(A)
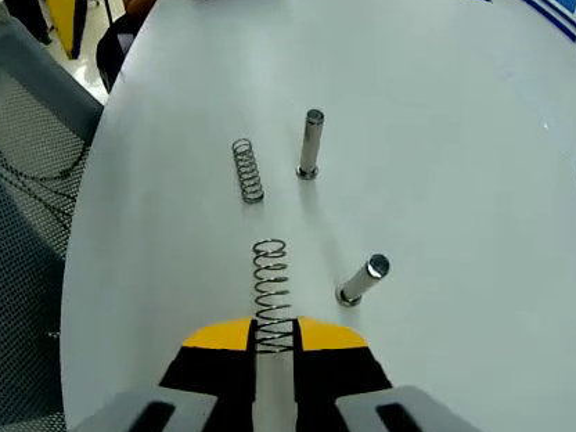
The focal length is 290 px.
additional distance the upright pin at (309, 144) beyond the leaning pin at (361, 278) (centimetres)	5.1
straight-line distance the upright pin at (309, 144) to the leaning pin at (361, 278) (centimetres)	9.7
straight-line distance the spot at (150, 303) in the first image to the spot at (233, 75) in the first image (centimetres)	23.9
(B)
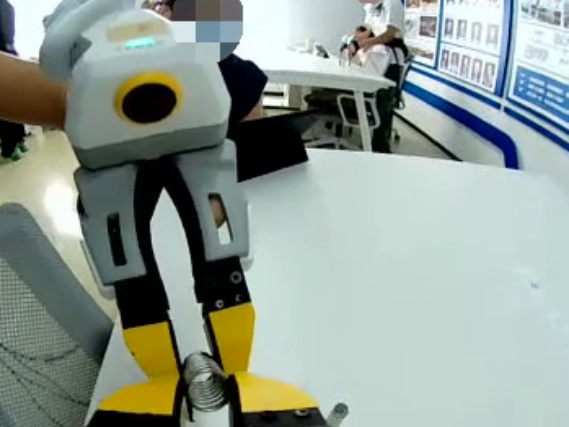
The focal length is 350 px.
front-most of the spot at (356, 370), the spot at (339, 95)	spot at (356, 370)
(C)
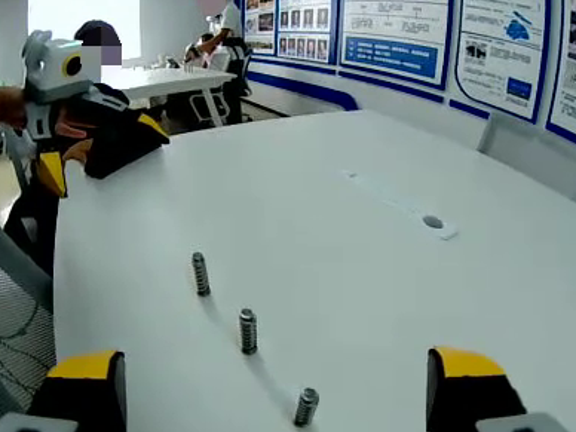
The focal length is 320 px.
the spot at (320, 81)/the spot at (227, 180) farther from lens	spot at (320, 81)
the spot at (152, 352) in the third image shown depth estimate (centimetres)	27.9
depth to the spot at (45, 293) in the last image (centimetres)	32.8
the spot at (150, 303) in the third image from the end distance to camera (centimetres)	17.0
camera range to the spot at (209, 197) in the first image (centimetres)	21.0
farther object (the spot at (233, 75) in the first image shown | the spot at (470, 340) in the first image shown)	spot at (233, 75) in the first image shown
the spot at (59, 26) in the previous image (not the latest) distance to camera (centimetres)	10.8
